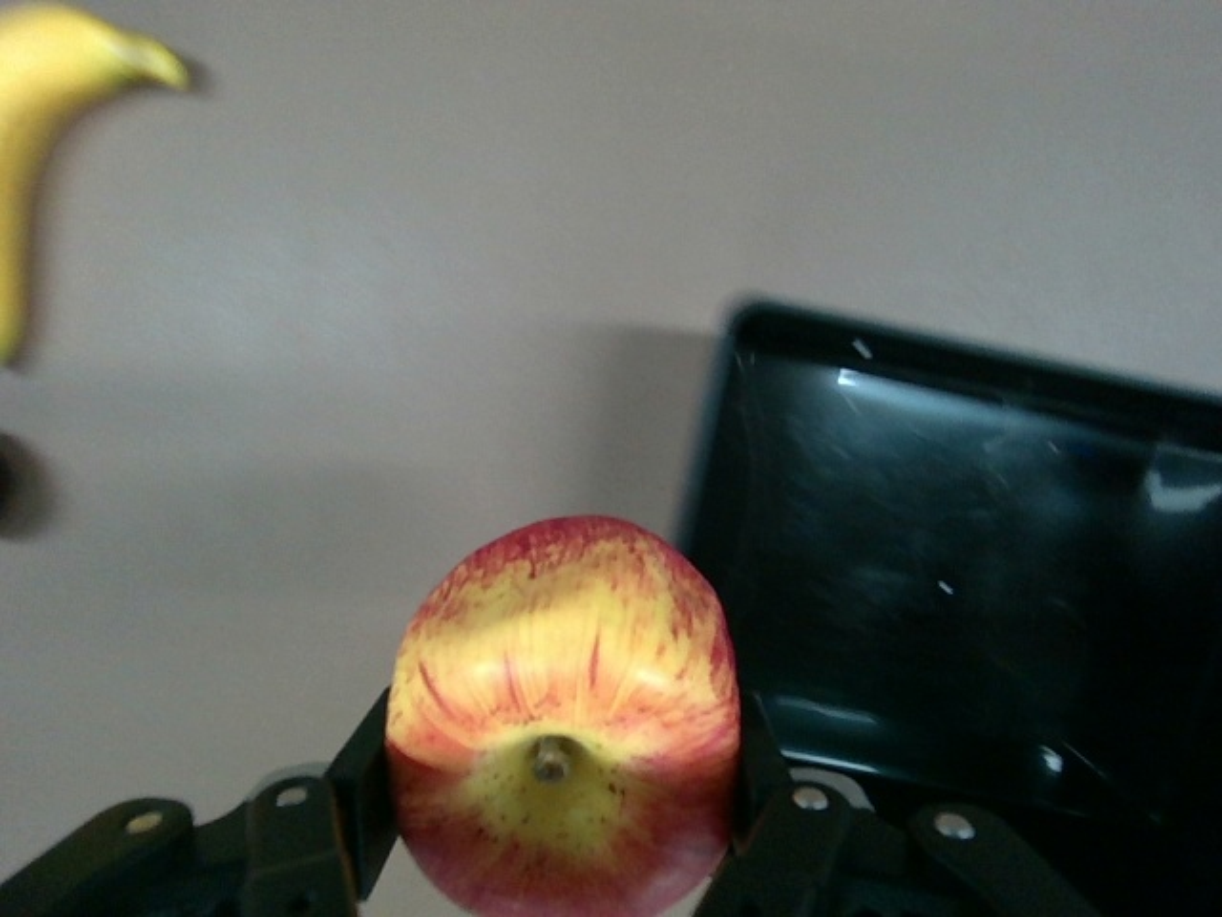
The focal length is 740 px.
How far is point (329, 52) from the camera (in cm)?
36.9
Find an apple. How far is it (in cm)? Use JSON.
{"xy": [562, 715], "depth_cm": 11.6}
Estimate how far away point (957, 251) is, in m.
0.373
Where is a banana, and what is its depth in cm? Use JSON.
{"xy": [65, 58], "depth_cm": 34.4}
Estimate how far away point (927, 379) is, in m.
0.376
